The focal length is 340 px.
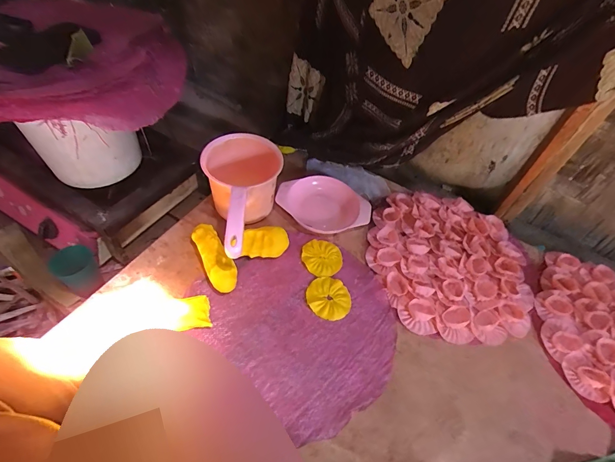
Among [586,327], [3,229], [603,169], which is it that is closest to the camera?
[586,327]

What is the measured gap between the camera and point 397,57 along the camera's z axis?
0.630m

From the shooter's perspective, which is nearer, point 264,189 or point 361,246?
point 264,189

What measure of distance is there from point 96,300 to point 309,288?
346mm

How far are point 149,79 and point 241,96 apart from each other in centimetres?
63.4

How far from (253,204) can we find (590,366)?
62.2 centimetres

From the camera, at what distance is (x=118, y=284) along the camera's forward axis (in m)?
0.560

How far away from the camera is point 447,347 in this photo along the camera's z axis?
0.560m

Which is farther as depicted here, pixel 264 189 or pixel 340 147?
pixel 340 147

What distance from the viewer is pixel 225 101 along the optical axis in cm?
113.6

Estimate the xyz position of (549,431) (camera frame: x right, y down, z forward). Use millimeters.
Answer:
(352, 292, 494)

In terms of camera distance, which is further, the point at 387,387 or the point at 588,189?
the point at 588,189

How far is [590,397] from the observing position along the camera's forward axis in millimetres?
526

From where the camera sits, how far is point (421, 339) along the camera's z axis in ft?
1.845

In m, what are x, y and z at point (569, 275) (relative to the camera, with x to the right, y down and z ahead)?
(0.509, 0.086, 0.661)

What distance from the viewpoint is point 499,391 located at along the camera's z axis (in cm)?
52.3

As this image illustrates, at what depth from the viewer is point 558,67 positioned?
1.752 ft

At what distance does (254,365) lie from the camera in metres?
0.512

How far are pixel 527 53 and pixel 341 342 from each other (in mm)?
522

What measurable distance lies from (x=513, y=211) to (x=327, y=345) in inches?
22.01

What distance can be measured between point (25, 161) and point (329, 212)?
0.764m

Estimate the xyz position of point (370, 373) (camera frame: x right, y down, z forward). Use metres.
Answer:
(0.096, 0.220, 0.523)

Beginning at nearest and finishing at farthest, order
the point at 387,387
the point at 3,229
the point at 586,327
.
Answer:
the point at 387,387
the point at 586,327
the point at 3,229
